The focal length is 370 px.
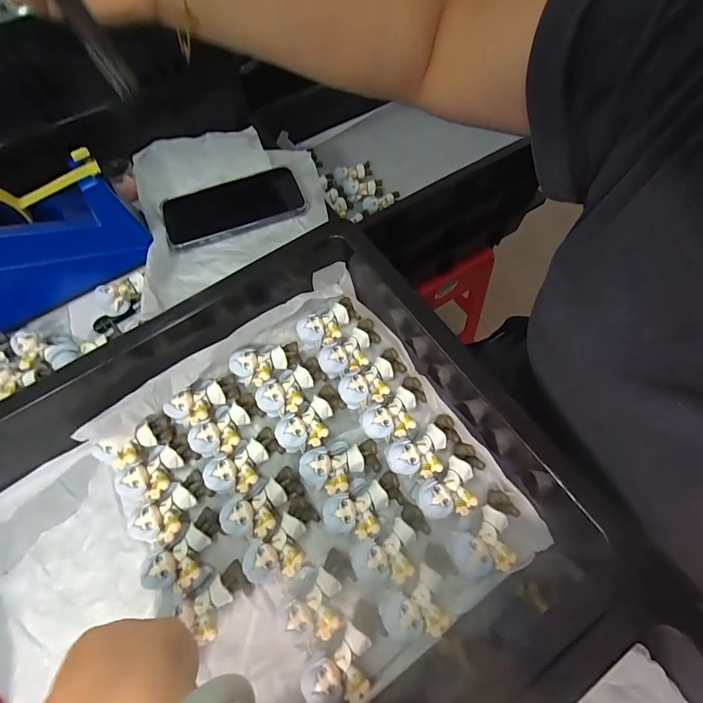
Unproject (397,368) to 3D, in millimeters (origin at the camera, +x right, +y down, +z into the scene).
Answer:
(42, 16, 337)

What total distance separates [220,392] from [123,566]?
149mm

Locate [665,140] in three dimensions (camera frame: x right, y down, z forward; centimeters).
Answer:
(16.3, -11.0, 19.2)

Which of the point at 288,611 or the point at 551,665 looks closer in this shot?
the point at 551,665

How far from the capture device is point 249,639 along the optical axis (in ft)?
0.86

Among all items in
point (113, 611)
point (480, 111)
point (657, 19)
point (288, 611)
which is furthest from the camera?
point (480, 111)

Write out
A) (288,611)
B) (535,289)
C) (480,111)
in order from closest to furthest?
(288,611) → (480,111) → (535,289)

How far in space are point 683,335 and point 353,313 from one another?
0.24 metres

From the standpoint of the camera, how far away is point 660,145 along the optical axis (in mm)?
194

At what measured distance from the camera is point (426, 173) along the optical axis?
0.76 meters

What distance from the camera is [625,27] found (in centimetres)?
19.2

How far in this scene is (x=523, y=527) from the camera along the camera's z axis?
0.904 ft

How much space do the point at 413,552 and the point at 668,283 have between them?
235 millimetres

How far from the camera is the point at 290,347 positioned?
344 millimetres

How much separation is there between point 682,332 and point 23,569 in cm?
46.7

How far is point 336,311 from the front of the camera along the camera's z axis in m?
0.35

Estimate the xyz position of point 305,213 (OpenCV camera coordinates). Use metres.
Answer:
(-0.055, -0.163, 0.435)

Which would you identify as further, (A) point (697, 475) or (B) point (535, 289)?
(B) point (535, 289)

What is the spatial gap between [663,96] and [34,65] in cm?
48.6

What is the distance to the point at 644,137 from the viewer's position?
7.92 inches

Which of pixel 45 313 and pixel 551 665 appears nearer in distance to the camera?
pixel 551 665

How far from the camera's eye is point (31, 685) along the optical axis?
0.26 m

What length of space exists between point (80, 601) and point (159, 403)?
15.7cm
